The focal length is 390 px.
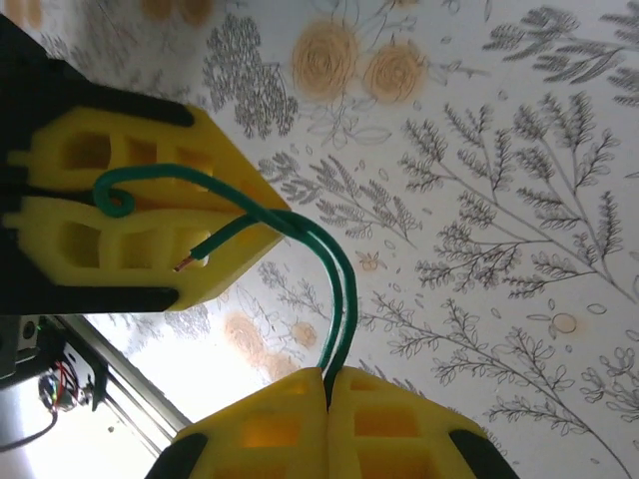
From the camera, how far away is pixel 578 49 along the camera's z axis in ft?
0.49

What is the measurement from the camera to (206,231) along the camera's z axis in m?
0.10

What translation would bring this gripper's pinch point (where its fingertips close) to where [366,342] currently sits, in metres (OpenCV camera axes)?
(0.025, 0.024, 0.132)

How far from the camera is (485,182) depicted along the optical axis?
17.6 cm

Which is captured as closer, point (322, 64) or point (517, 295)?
point (517, 295)

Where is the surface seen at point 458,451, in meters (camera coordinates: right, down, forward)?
(0.020, 0.031, 0.057)

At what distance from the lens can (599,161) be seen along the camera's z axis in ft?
0.50

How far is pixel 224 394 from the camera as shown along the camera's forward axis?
0.31 meters

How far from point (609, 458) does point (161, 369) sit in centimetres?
32.4

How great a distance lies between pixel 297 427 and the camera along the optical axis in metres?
0.07

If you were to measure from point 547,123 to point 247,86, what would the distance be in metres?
0.17

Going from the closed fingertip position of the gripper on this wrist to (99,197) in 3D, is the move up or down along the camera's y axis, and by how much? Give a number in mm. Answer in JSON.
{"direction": "up", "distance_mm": 45}

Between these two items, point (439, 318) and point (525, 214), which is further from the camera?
point (439, 318)

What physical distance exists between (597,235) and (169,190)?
16.2cm

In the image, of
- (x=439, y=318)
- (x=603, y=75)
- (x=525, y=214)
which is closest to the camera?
(x=603, y=75)

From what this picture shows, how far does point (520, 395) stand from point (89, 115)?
205 millimetres

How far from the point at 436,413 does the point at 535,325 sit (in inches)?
5.21

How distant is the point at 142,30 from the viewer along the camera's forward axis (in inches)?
10.94

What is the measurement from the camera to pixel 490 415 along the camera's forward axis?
19.5cm

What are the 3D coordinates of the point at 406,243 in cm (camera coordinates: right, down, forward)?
(4.4, 0.2, 20.1)

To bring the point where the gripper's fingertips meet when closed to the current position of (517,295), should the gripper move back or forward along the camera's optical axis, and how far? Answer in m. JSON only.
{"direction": "forward", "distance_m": 0.084}

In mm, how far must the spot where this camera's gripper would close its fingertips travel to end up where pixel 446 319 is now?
121

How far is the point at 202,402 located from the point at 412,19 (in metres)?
0.31

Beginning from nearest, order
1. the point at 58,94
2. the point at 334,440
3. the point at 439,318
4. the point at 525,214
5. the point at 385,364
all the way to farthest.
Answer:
the point at 334,440
the point at 58,94
the point at 525,214
the point at 439,318
the point at 385,364

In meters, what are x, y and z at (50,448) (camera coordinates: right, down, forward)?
(-0.382, 0.294, 0.541)

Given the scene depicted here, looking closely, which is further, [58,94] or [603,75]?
[603,75]

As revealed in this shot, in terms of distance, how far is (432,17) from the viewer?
0.17m
